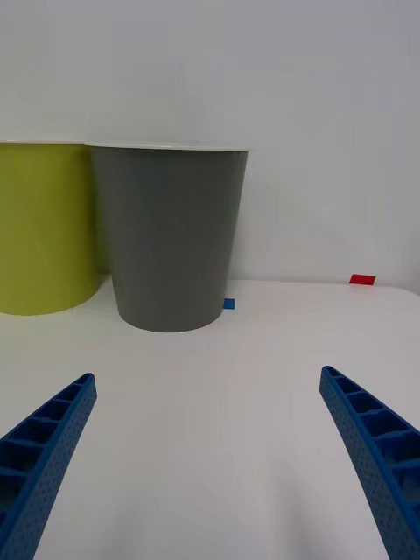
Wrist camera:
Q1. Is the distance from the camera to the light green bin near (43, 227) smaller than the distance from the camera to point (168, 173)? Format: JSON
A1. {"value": false}

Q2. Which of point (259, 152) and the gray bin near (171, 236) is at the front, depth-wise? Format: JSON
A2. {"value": "gray bin near (171, 236)"}

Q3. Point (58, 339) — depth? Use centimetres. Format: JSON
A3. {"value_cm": 42.8}

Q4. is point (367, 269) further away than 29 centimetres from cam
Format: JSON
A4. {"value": true}

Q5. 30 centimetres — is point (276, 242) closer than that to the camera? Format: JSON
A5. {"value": false}

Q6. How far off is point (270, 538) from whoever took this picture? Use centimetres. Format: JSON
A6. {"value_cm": 22.0}

